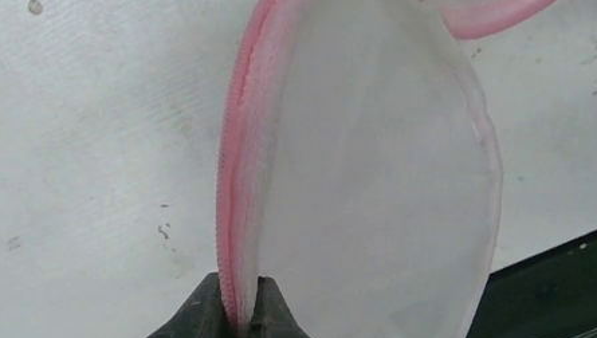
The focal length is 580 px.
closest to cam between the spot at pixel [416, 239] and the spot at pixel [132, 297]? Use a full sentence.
Between the spot at pixel [416, 239] and the spot at pixel [132, 297], the one closer to the camera is the spot at pixel [416, 239].
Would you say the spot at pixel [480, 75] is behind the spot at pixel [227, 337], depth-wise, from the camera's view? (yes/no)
yes
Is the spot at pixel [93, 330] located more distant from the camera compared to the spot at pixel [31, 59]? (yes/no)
yes
